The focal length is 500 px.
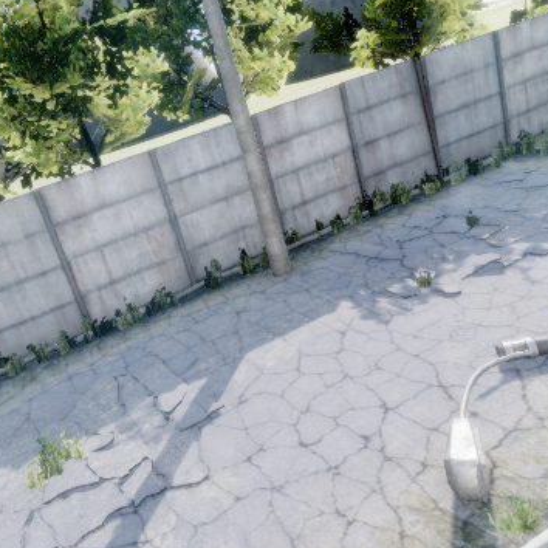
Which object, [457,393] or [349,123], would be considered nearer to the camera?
[457,393]

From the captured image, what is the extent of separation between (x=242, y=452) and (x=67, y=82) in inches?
350

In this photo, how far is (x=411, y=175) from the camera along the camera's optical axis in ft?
52.4

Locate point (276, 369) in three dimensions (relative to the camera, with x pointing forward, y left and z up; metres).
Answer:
(8.73, 0.03, -1.60)

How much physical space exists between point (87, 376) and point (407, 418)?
6.21 meters

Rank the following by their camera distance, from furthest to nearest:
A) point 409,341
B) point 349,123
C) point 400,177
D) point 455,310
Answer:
point 400,177, point 349,123, point 455,310, point 409,341

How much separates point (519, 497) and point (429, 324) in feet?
13.2

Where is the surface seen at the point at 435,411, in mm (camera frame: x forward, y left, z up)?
(7106, -2035, -1765)

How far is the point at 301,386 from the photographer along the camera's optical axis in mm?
8162

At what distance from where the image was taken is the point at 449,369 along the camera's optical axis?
7.84m

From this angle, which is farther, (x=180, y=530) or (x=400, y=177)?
(x=400, y=177)

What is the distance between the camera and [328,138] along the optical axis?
558 inches

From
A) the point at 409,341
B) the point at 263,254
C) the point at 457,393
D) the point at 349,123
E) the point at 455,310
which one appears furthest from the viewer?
the point at 349,123

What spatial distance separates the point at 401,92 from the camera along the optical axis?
602 inches

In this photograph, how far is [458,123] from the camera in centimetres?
1638

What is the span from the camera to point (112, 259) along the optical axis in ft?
38.7

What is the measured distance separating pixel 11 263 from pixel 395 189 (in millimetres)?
10684

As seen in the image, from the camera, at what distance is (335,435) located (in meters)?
7.02

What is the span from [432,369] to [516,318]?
1804mm

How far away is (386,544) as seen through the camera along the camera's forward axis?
5.49 m

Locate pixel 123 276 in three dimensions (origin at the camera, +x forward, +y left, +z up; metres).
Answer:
(12.05, 3.83, -0.05)

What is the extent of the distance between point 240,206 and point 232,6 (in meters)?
8.65

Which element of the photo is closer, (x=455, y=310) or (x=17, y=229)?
(x=455, y=310)
